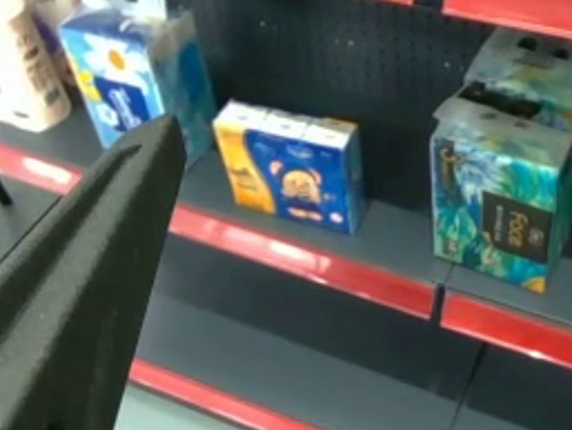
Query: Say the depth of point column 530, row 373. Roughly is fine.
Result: That's 108 cm.
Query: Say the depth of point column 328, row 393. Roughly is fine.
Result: That's 111 cm.
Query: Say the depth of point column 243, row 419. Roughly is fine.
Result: That's 113 cm.
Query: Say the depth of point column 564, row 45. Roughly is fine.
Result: That's 74 cm.
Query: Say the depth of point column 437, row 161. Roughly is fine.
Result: That's 71 cm.
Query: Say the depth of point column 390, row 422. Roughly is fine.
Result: That's 106 cm.
